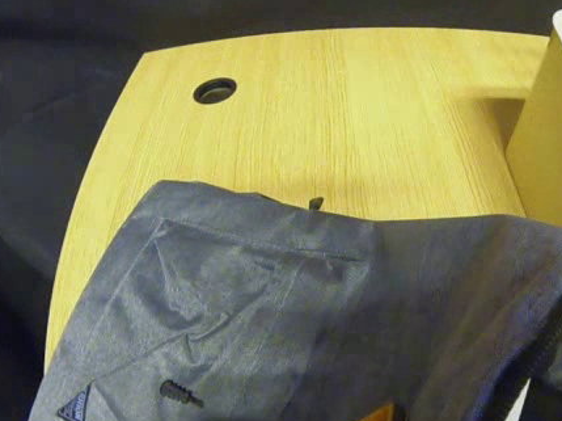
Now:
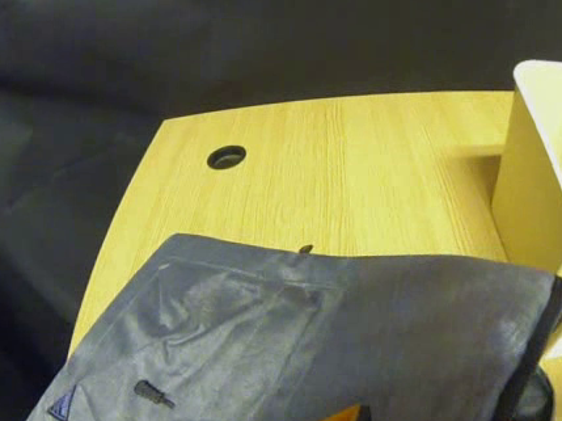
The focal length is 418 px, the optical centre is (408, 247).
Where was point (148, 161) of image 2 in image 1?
[128, 96]
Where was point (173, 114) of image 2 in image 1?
[156, 46]
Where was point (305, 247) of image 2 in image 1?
[314, 200]
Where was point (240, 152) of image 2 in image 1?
[230, 85]
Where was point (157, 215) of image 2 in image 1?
[139, 155]
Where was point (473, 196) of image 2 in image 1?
[486, 138]
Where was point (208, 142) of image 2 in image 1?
[195, 74]
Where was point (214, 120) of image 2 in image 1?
[201, 51]
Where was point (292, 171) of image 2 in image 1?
[289, 106]
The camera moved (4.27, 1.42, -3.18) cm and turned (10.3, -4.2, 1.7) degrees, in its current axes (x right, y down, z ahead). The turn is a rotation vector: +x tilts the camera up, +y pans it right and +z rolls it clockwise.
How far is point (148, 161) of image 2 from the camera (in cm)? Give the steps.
In image 1: (128, 96)
Lens distortion: too large to triangulate
Depth ≈ 56.0 cm
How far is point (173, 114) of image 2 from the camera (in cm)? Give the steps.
In image 1: (156, 46)
Lens distortion: too large to triangulate
Depth ≈ 59.9 cm
